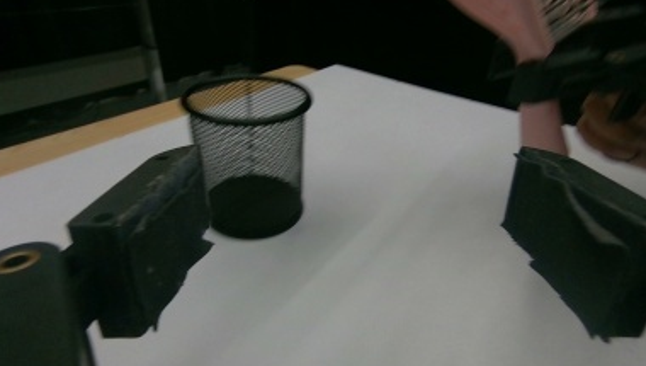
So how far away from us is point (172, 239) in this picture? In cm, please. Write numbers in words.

Eight centimetres

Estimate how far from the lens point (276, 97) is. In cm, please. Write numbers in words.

Twenty-nine centimetres

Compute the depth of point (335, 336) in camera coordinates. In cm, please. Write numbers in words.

Twenty-two centimetres

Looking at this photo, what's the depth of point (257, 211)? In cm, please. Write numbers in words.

Twenty-seven centimetres

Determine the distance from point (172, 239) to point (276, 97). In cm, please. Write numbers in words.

Twenty-three centimetres

